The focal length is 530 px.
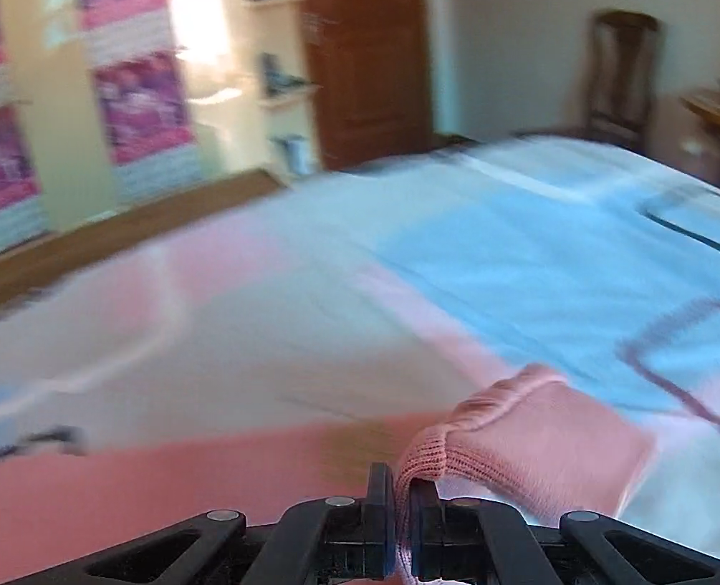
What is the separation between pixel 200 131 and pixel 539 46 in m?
1.732

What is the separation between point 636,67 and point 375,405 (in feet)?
7.161

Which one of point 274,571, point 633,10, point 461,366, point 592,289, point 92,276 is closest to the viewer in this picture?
point 274,571

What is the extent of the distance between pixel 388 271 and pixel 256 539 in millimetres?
329

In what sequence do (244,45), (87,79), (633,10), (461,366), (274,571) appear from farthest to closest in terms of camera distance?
1. (244,45)
2. (87,79)
3. (633,10)
4. (461,366)
5. (274,571)

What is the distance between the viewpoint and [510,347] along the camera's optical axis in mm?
307

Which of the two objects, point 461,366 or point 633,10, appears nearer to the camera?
point 461,366

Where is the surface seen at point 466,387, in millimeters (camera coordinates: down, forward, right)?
(52, 286, 58)

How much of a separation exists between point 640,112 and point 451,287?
2050 millimetres

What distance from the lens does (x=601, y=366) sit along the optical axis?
0.915ft

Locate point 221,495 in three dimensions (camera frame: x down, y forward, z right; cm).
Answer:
(10.0, 24.9, -7.1)

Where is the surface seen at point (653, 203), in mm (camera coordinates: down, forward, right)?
(-88, 431, 266)

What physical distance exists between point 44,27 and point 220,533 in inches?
99.40

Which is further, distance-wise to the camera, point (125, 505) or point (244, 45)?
point (244, 45)

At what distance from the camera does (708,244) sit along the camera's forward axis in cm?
36.1

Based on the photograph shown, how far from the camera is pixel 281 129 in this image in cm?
278.4

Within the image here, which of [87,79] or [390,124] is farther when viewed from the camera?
[390,124]

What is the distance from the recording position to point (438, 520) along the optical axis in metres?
0.091

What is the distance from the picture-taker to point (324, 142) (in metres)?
3.132

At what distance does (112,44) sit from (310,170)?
52.98 inches

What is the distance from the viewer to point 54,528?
0.774ft

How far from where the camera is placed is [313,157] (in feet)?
9.977

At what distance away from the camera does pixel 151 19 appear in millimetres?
2024
